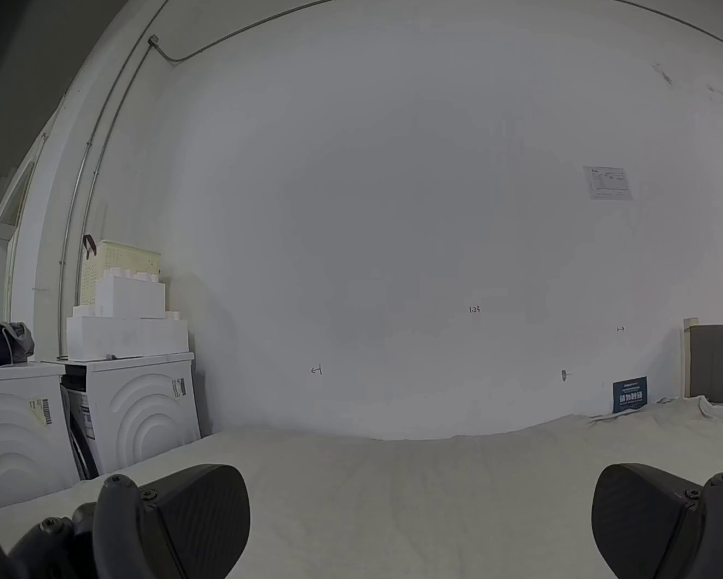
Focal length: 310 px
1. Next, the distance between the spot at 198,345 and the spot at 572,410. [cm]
About 172.8 centimetres.
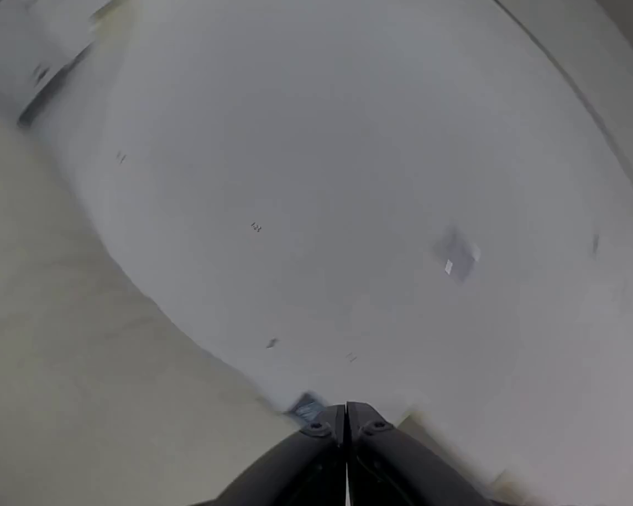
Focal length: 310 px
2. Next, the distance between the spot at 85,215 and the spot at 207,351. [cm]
About 74.8 centimetres.
